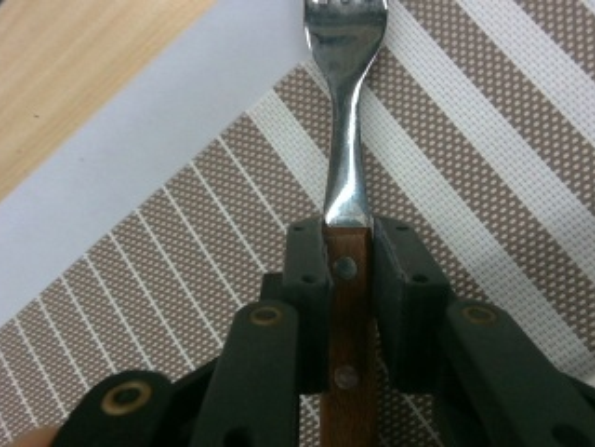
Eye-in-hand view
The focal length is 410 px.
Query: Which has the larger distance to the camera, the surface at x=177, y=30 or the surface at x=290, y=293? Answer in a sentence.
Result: Of the pair the surface at x=177, y=30 and the surface at x=290, y=293, the one farther out is the surface at x=177, y=30.
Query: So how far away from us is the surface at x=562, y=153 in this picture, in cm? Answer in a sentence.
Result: From the look of it, the surface at x=562, y=153 is 10.5 centimeters from the camera.
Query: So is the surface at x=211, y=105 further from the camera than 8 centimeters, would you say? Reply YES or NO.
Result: YES
